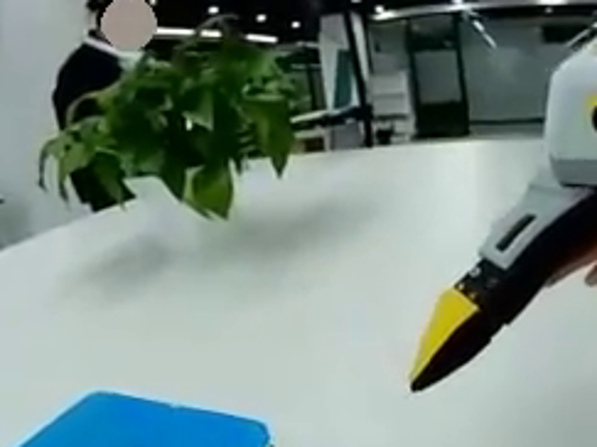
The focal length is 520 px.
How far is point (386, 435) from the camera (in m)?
0.298
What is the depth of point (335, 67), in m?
1.994
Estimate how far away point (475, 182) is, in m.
0.987
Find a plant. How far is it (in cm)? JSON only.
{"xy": [183, 121], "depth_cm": 64.6}
